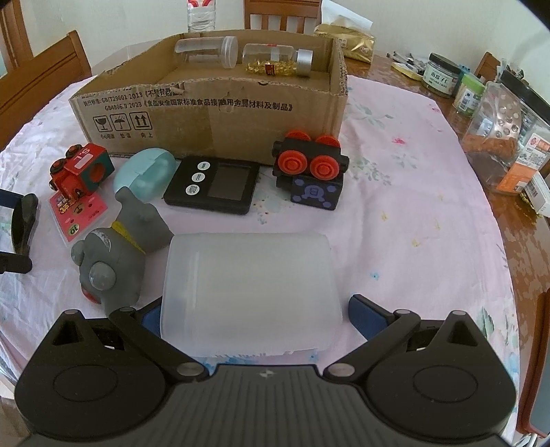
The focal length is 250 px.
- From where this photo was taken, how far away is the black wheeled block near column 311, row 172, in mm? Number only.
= 163
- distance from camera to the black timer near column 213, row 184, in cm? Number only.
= 19.1
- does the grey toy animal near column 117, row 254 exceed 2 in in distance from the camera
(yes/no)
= yes
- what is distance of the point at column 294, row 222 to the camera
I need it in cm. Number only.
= 18.3
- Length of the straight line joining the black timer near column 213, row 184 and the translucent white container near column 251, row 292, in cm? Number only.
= 10.6
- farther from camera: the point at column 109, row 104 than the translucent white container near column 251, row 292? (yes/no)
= yes
